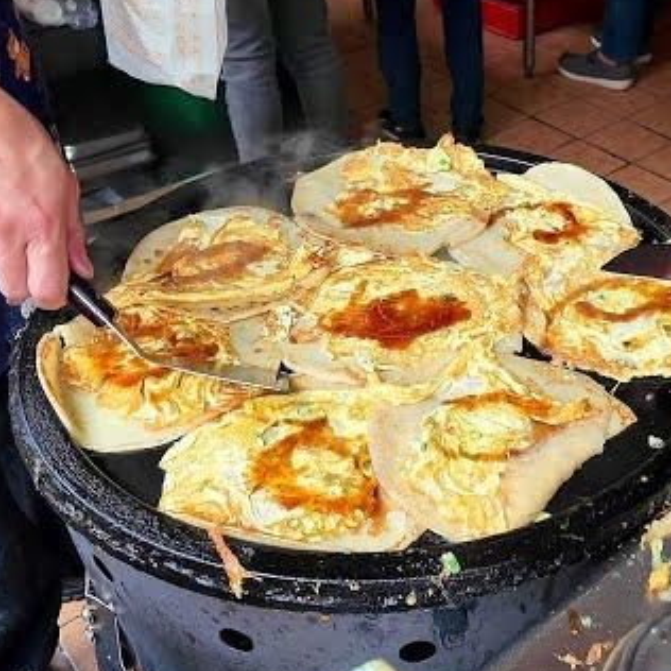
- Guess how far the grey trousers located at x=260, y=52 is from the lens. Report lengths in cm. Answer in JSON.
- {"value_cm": 225.0}
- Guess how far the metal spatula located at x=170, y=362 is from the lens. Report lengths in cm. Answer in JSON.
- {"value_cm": 112.5}
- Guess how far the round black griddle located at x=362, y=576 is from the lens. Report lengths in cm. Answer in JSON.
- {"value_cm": 96.1}
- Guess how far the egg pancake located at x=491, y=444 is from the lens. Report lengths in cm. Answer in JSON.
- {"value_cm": 106.1}
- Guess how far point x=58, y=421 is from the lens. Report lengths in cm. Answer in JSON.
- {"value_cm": 109.5}
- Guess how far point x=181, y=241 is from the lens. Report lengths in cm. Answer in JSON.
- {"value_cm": 132.9}
